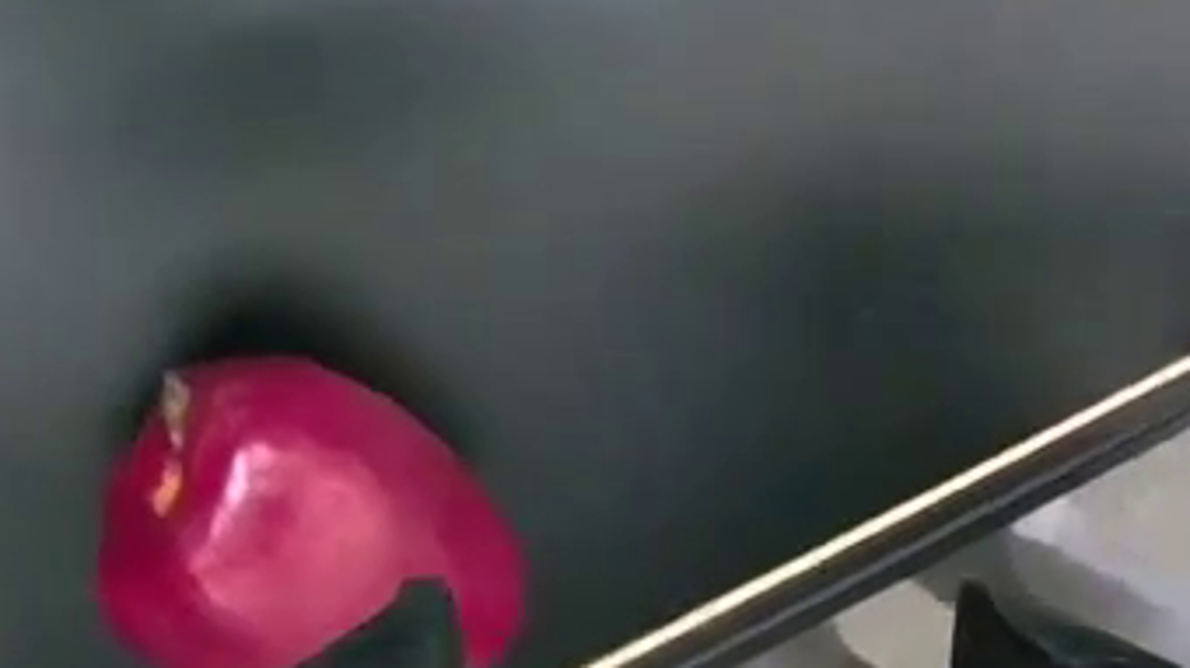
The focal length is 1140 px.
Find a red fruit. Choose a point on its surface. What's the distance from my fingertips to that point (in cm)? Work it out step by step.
Where the fingertips would meet: pixel (716, 629), depth ≈ 11.0 cm
Red fruit: pixel (295, 501), depth ≈ 20.5 cm
Forward = object depth - fingertip depth = 20.5 - 11.0 = 9.5 cm
Right of the fingertips ≈ -6.7 cm
Down from the fingertips ≈ -0.6 cm
Distance = √(forward² + right² + down²) = √(9.5² + (-6.7)² + (-0.6)²) = 11.6 cm
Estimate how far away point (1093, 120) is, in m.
0.288
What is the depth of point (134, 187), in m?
0.227
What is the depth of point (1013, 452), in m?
0.328
